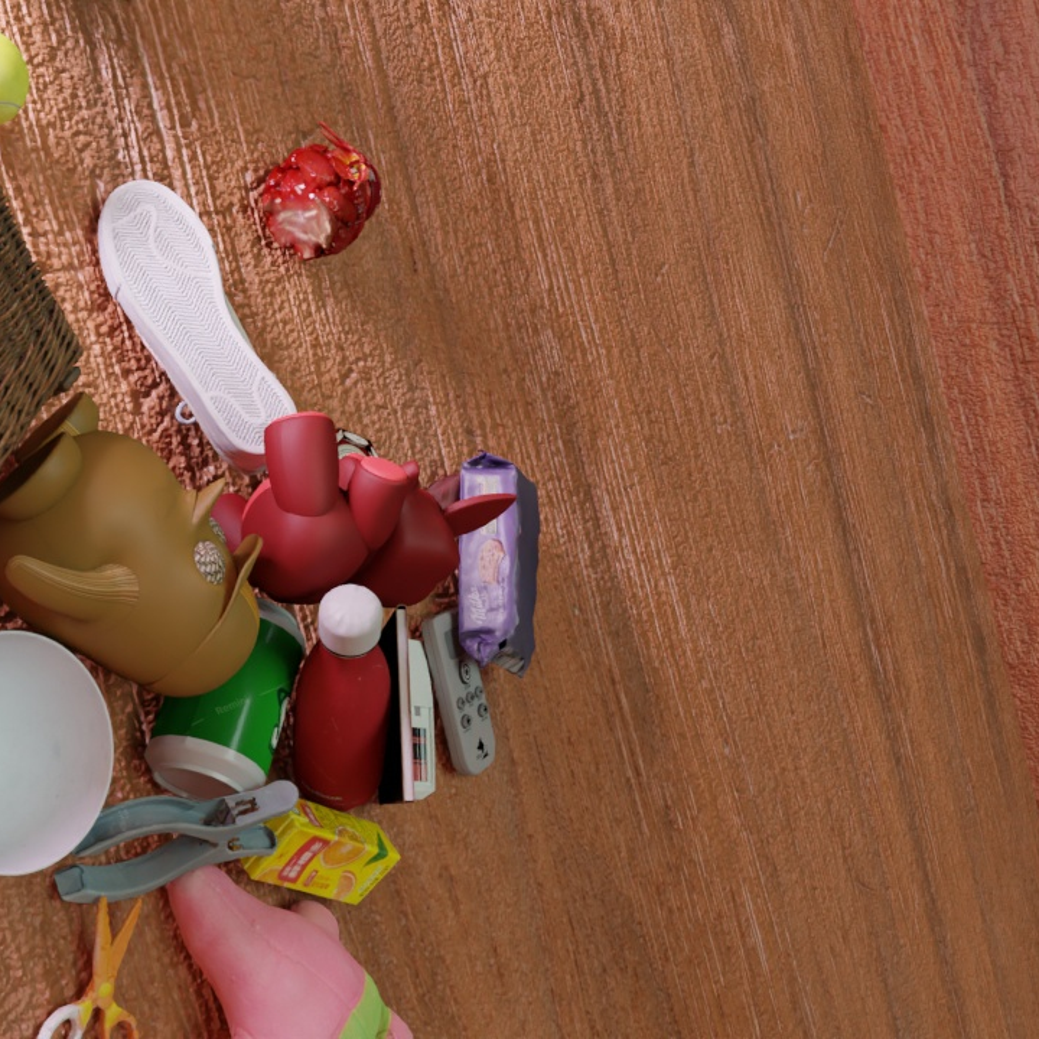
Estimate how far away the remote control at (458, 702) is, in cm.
122.6
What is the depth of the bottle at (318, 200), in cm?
114.2
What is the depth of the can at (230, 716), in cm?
96.4
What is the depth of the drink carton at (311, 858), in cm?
101.6
